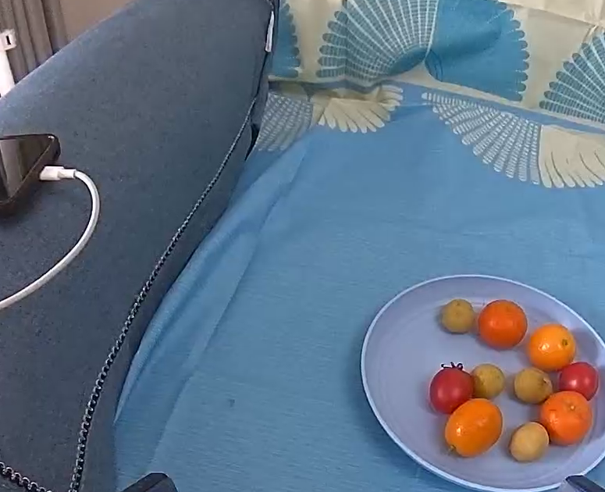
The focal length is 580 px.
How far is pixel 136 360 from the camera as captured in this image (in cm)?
41.2

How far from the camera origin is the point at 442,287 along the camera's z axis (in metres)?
0.46

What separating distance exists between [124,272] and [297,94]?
0.39 metres

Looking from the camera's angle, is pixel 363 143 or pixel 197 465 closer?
pixel 197 465

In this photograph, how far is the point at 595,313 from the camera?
45.6 cm

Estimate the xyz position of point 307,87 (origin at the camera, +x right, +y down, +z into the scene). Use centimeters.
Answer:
(0.3, -19.8, 70.7)

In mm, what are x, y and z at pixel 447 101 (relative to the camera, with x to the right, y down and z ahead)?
(171, -179, 679)

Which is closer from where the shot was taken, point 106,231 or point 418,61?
point 106,231

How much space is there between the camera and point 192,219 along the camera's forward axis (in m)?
0.51

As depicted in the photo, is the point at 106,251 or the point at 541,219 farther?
the point at 541,219

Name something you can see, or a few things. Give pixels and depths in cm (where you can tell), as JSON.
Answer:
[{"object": "pale blue plate", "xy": [403, 358], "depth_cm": 41.5}, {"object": "white cable", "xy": [59, 269]}, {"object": "fan-patterned cloth", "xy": [544, 53], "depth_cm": 64.3}]

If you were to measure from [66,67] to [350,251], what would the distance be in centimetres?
30.5

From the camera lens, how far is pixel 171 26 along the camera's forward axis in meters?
0.56

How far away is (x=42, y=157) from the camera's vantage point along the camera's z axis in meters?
0.34

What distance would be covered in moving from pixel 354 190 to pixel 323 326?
178 millimetres

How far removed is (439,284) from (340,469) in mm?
173

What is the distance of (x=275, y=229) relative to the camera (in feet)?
1.75

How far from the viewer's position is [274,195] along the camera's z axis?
564 millimetres
